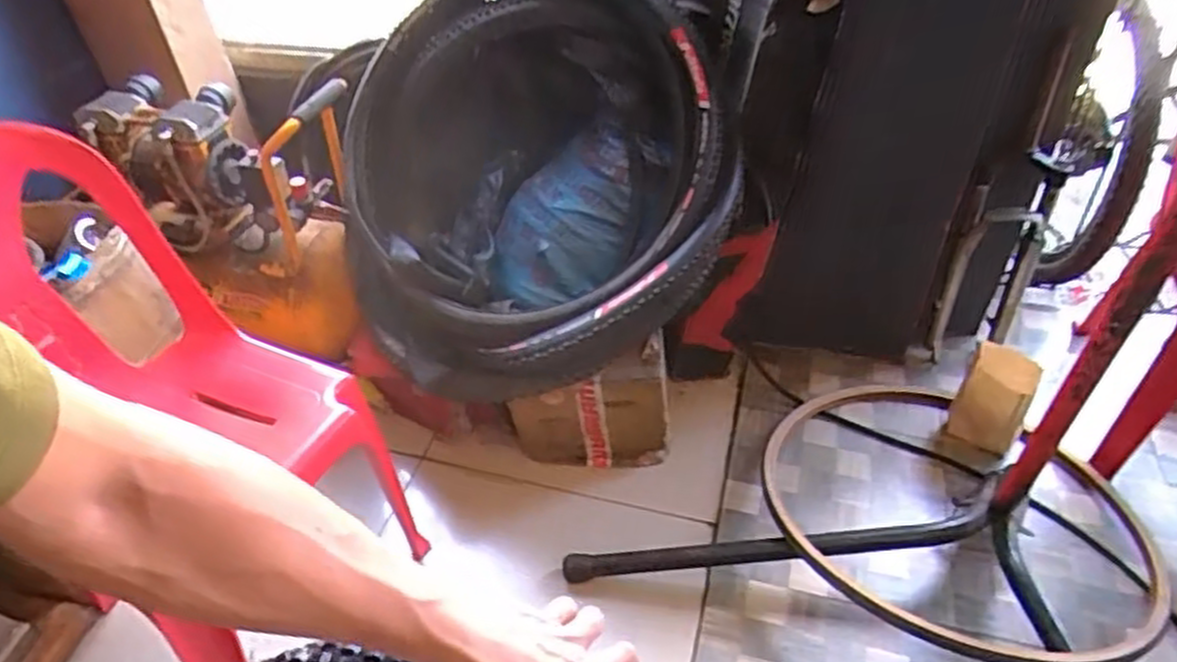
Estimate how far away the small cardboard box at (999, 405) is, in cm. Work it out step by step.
Edges: (1016, 348), (970, 446)
Real size ≈ 20.3 cm
Size in pixels = √((1016 - 970)² + (446 - 348)²) = 108 px
Focal length ≈ 770 px
Depth = focal length × real size / size in pixels = 770 × 20.3 / 108 = 144.7 cm
